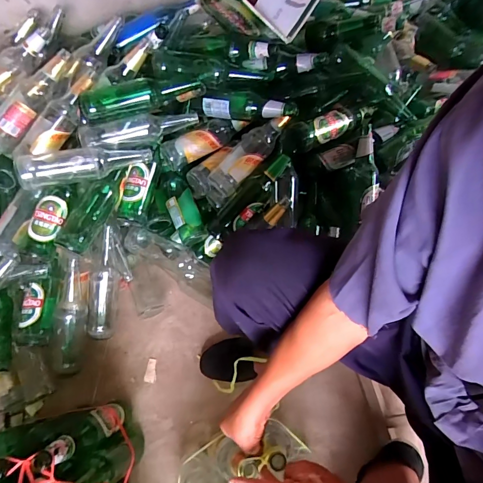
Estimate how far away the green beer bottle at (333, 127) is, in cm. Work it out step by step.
Opposite edges: (281, 142), (375, 109)
Actual span ≈ 23.5 cm
Span in pixels = √((375 - 281)² + (142 - 109)²) = 100 px
Focal length ≈ 350 px
Depth = focal length × actual span / span in pixels = 350 × 23.5 / 100 = 82.2 cm
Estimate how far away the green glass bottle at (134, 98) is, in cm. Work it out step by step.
Opposite edges: (80, 110), (203, 83)
Actual span ≈ 28.3 cm
Span in pixels = √((203 - 80)² + (110 - 83)²) = 126 px
Depth = focal length × actual span / span in pixels = 350 × 28.3 / 126 = 78.6 cm
